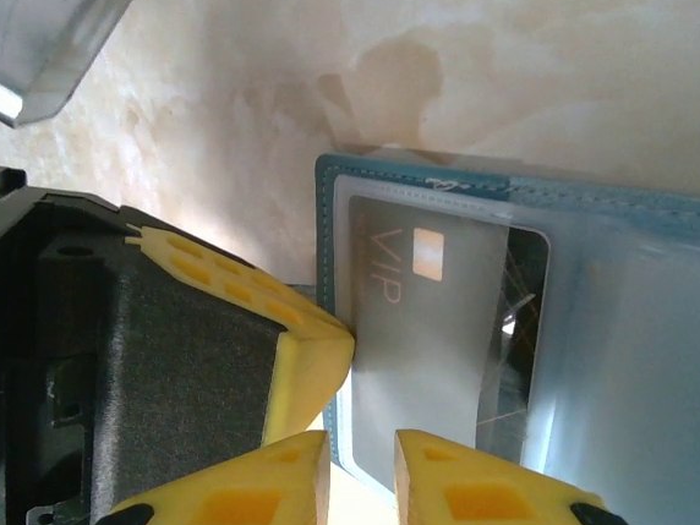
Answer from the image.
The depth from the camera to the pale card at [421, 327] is 11 cm.
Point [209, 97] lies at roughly 17 cm from the camera.
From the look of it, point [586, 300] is 9 cm from the camera.
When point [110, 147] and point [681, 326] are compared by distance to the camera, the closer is point [681, 326].
